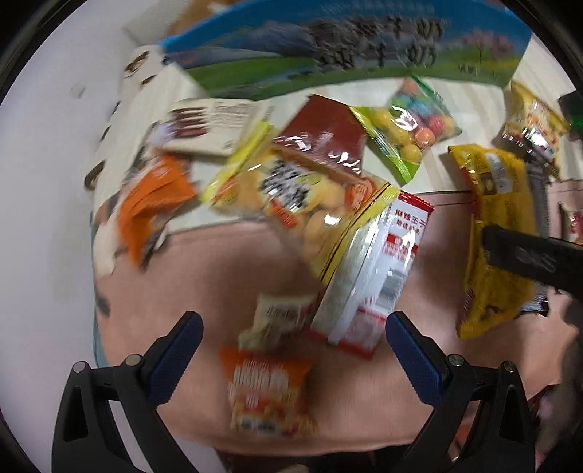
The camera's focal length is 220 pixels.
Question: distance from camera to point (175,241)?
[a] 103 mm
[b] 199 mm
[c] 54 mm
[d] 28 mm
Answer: b

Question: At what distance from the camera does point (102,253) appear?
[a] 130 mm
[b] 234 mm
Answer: b

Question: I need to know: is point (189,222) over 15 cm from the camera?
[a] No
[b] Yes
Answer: b

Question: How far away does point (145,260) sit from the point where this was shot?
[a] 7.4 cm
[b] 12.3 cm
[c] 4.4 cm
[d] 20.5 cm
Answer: d

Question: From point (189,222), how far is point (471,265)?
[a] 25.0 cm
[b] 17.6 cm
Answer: a

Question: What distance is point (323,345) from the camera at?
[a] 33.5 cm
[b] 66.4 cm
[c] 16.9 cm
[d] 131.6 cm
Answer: c

